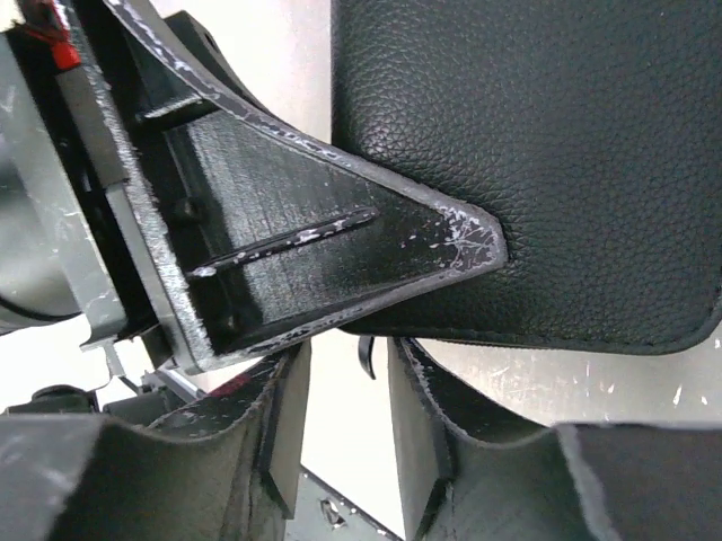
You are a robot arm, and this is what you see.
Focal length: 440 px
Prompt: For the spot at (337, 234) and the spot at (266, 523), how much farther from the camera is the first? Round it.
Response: roughly 2 inches

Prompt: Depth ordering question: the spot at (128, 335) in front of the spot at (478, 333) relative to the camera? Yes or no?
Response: yes

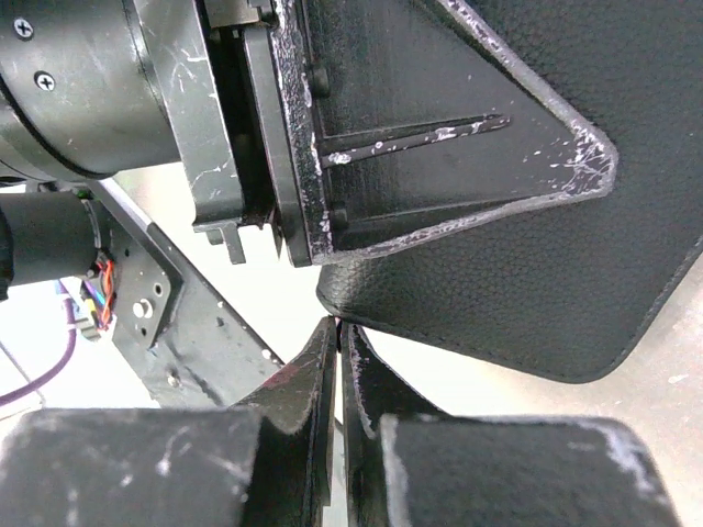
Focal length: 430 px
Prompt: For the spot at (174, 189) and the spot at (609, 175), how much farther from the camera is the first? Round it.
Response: roughly 7 inches

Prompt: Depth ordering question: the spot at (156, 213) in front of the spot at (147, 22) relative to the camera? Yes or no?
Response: no

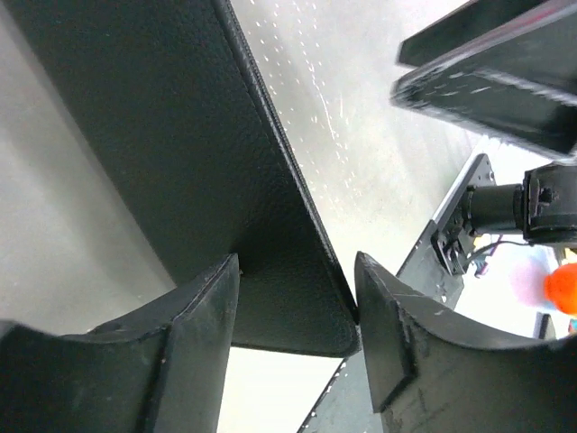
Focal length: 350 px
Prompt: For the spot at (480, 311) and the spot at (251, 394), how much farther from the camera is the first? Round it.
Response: roughly 10 inches

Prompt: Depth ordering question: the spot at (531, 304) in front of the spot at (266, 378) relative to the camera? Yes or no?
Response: no

